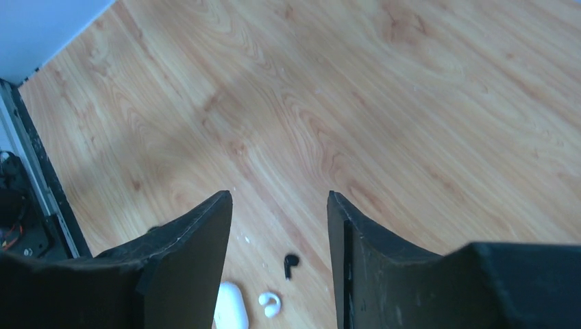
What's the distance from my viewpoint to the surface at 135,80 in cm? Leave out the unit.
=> 49.6
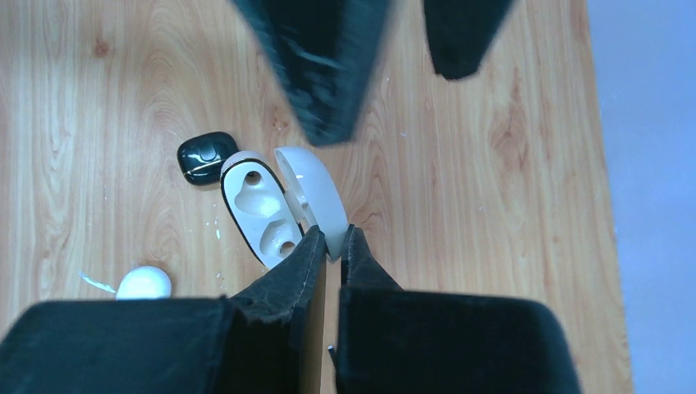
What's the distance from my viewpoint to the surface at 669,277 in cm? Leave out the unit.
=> 40.5
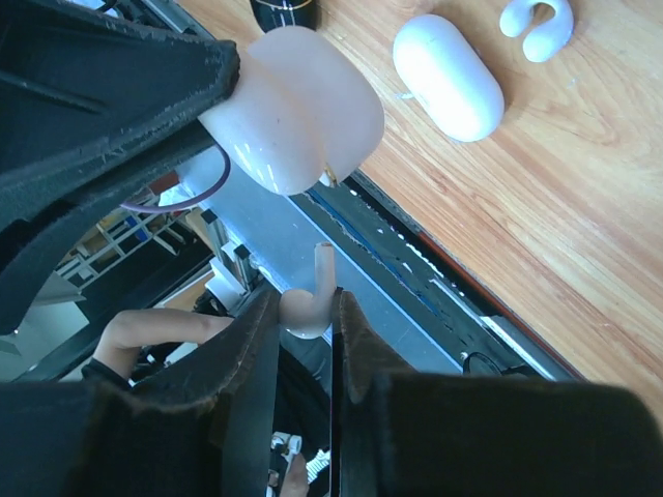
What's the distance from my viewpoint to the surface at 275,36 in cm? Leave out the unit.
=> 12.9
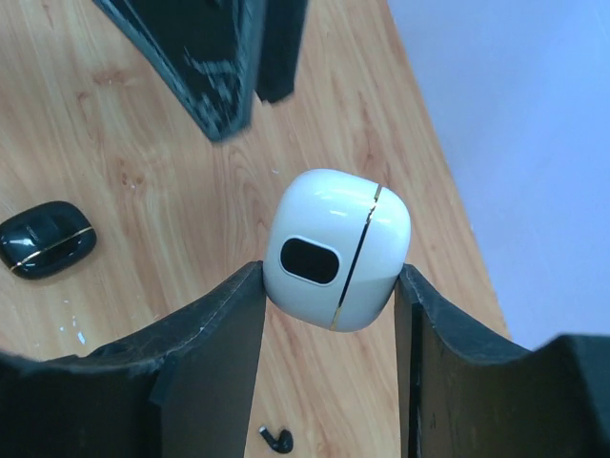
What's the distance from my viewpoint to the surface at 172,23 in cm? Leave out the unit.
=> 10.6
